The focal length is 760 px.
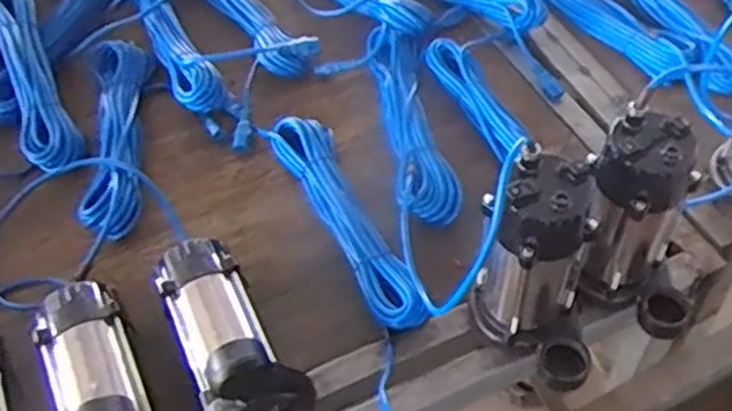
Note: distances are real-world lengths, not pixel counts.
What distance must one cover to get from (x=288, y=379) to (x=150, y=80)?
56.5 centimetres

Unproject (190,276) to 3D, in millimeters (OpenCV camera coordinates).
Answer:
(-191, 78, 845)

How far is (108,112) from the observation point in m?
1.083

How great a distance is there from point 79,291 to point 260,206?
0.268 m

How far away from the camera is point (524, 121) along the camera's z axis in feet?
3.662

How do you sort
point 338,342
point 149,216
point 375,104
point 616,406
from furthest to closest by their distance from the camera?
point 375,104 > point 149,216 > point 338,342 > point 616,406

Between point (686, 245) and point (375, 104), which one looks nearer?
point (686, 245)

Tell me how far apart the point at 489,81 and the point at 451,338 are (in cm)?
43.7

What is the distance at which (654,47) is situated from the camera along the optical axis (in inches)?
43.77

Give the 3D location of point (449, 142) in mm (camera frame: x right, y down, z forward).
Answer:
(119, -89, 1079)

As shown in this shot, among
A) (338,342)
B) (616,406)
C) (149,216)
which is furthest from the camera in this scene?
(149,216)

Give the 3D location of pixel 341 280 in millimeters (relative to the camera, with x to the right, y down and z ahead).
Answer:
(-28, 89, 900)

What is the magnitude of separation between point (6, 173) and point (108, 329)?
0.348m

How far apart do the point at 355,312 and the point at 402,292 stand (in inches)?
2.59

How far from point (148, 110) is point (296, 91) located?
0.211 meters

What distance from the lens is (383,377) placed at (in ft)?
2.775

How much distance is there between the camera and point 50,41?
1151 millimetres

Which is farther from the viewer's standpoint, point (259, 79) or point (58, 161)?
point (259, 79)

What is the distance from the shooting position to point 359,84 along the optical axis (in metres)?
1.118

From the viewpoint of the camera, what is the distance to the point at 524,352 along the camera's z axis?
2.688ft

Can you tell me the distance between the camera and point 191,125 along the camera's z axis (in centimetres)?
107.1

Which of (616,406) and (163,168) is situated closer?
(616,406)

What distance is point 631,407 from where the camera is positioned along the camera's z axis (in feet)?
2.522
